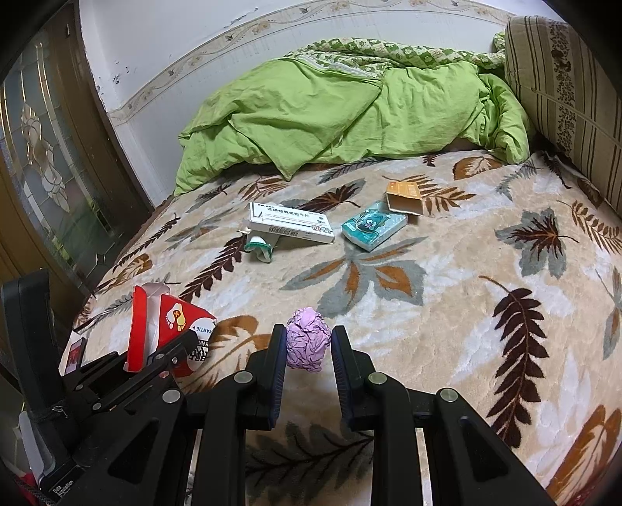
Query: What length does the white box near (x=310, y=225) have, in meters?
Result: approximately 0.111m
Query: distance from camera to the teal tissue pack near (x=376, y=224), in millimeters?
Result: approximately 283mm
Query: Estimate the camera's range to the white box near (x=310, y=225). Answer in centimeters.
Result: approximately 30.2cm
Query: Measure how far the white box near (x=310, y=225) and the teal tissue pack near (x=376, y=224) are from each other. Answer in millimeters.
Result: approximately 85mm
